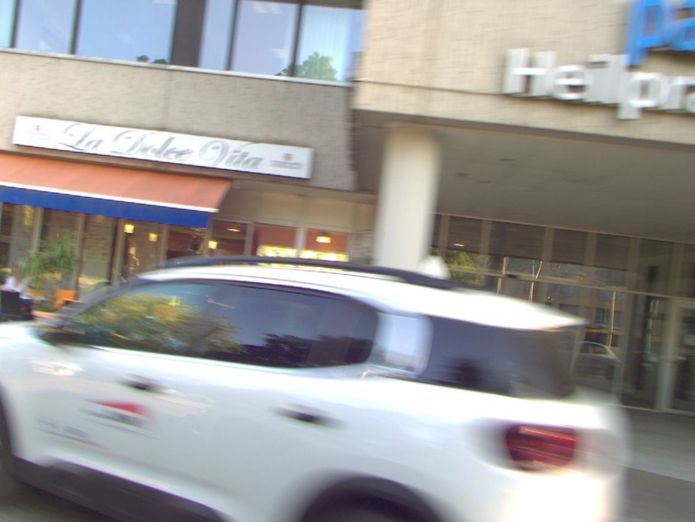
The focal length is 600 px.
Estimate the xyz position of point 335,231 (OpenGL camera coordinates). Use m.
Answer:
(-0.27, 0.61, -13.02)

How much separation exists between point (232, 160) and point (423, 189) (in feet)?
17.8

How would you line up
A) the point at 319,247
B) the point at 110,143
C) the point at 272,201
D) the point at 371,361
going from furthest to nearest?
the point at 319,247 → the point at 272,201 → the point at 110,143 → the point at 371,361

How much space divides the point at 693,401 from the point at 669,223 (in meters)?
4.50

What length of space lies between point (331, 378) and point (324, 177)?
9.51 m

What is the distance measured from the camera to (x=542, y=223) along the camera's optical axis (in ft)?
41.3

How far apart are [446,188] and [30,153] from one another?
329 inches

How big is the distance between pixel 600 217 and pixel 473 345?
9.78 m

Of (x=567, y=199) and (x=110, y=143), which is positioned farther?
(x=110, y=143)

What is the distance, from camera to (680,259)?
42.3ft

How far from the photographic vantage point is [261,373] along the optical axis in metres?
2.73

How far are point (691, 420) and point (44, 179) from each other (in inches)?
528

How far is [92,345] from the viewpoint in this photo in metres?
3.26

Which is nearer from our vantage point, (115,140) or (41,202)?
(41,202)

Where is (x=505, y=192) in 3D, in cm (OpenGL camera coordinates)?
(261, 107, -1030)

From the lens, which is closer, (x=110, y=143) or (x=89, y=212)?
(x=89, y=212)

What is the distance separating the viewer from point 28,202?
10924 mm

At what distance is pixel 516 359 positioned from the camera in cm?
245

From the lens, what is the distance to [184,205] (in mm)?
10925

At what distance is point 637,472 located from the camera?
256 inches

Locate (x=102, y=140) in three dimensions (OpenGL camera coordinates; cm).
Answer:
(-490, 231, -1188)

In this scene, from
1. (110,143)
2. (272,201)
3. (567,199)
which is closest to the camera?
(567,199)

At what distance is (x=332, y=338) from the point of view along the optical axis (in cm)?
271
